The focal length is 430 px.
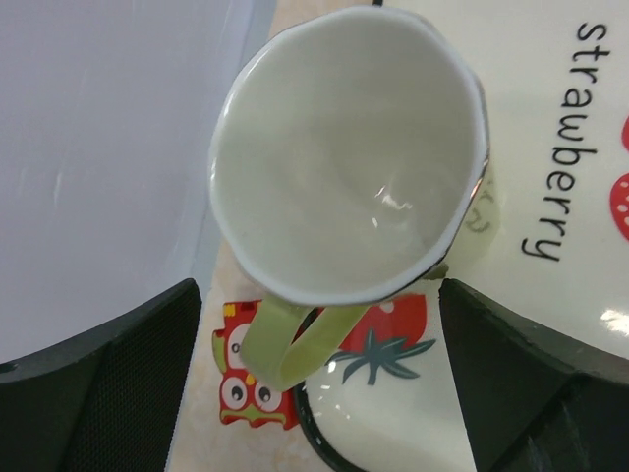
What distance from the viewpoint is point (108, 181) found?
0.247 metres

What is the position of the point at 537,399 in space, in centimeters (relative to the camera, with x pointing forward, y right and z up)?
(8.2, 4.4, -3.2)

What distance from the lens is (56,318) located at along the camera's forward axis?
9.36 inches

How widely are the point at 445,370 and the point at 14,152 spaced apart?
0.231 m

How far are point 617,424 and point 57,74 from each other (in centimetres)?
25.3

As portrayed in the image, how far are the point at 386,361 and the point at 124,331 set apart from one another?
150mm

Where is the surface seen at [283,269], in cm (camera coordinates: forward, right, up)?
(12.6, -0.9, -1.0)

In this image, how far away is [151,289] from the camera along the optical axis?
0.289 m

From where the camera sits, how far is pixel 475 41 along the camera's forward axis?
0.210 metres

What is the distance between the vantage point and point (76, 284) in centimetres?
24.3

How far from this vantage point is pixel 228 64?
0.298 metres

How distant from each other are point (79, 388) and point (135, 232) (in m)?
0.210

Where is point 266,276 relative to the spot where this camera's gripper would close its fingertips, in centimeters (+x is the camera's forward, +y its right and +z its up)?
(-2.8, -1.5, 0.8)

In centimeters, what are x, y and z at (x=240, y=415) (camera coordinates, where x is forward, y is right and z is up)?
(23.9, -4.2, -10.1)

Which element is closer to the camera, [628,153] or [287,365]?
[287,365]

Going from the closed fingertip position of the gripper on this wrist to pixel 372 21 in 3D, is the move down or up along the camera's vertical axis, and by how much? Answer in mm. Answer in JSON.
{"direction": "up", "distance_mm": 76}

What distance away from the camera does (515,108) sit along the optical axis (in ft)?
0.651

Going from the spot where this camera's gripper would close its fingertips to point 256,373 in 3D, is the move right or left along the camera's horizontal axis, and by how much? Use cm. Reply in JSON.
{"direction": "left", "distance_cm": 2.1}

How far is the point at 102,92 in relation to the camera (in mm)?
233

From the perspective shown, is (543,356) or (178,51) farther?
(178,51)

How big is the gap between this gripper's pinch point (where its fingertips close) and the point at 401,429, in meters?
0.105

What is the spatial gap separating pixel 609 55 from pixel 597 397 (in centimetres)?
17.9

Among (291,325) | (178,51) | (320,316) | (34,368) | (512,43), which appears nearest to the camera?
(34,368)

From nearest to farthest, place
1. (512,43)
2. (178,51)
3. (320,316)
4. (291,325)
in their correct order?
1. (291,325)
2. (320,316)
3. (512,43)
4. (178,51)

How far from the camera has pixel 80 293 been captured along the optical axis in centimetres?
24.7

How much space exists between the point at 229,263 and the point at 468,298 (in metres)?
0.182
